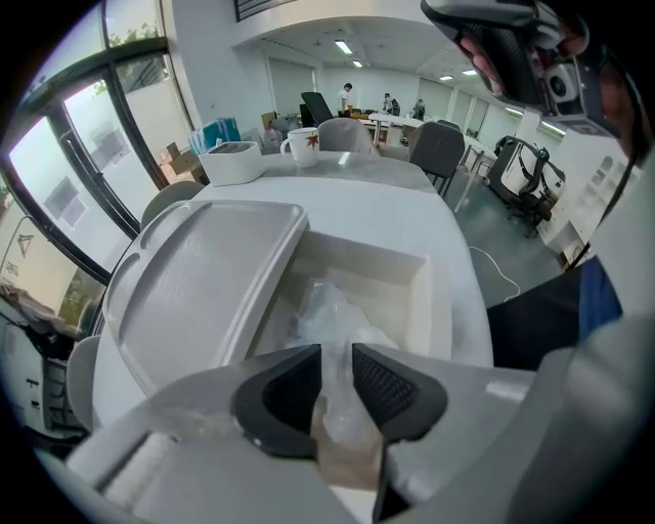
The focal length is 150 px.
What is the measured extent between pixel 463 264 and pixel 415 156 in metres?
1.231

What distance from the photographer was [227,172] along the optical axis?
29.3 centimetres

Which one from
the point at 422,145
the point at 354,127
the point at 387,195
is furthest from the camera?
the point at 422,145

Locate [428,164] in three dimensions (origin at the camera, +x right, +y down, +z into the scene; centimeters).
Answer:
(75.6, -81.5, 97.6)

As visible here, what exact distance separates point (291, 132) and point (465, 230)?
175.6cm

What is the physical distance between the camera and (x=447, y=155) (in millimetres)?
837

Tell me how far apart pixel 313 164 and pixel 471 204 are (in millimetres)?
2311

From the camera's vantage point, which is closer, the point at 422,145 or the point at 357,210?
the point at 357,210

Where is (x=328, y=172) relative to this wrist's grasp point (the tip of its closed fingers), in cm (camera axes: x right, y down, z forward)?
(-1.9, -27.8, 22.3)

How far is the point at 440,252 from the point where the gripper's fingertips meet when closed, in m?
0.190

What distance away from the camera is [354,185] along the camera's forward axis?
0.295 m

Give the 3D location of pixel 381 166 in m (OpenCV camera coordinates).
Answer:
(0.128, -0.267, 0.357)

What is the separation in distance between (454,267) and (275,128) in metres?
4.185

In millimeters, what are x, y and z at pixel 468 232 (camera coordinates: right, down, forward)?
(1380, -348, 1260)

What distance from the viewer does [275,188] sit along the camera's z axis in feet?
0.978

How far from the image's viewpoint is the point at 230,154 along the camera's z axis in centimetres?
25.7

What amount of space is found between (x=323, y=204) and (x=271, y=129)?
385.7cm

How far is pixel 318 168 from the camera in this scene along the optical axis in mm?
349

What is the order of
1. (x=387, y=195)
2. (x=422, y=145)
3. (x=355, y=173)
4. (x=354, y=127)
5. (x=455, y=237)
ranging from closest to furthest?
(x=455, y=237) < (x=387, y=195) < (x=355, y=173) < (x=354, y=127) < (x=422, y=145)

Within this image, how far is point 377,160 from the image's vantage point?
382mm

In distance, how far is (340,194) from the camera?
27.4cm

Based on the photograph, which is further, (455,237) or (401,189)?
(401,189)

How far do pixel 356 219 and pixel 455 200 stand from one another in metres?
2.163

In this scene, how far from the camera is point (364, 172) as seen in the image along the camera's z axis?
0.334m

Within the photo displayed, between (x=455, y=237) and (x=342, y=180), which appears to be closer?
(x=455, y=237)

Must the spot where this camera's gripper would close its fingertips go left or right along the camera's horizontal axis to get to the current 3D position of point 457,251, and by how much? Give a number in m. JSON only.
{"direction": "right", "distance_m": 0.187}
